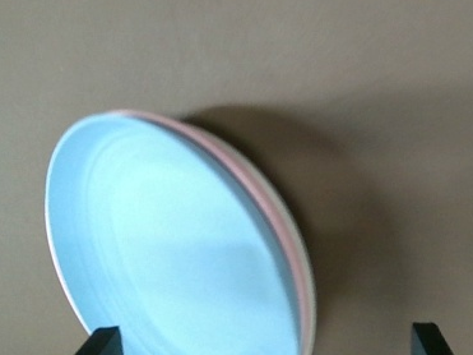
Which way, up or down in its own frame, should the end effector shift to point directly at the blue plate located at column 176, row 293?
Down
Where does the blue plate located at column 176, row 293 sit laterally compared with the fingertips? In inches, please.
Left: 2.5 inches
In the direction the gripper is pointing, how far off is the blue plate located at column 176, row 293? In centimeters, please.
~13.3 centimeters
